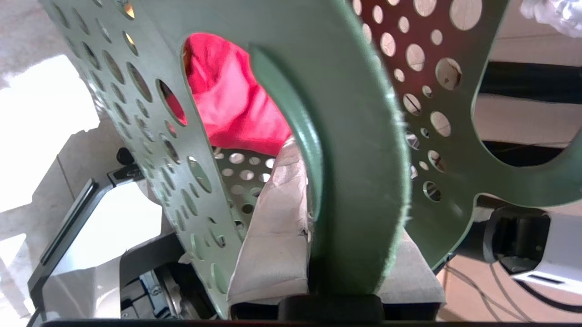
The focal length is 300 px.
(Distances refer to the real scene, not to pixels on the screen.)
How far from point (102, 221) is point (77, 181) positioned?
24.3 centimetres

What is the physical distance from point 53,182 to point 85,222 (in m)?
0.251

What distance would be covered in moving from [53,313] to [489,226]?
615 millimetres

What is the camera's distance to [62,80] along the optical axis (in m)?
0.527

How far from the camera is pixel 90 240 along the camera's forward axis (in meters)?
0.407

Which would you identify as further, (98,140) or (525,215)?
(98,140)

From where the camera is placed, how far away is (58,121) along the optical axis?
0.539m

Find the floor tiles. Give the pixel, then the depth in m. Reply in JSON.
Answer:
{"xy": [41, 114], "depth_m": 0.521}

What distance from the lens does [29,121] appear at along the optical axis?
20.18 inches

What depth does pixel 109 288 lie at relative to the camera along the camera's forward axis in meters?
0.443

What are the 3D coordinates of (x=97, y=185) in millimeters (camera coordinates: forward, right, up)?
(391, -258, -26)

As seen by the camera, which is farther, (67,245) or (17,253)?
(17,253)

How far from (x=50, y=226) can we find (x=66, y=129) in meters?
0.199

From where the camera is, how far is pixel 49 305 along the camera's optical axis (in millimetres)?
392

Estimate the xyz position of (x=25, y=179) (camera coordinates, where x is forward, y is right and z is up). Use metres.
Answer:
(0.531, -0.481, -0.023)

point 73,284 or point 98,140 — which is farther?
point 98,140

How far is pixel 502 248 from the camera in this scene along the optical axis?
1.352 ft

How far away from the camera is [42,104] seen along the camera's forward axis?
0.518m
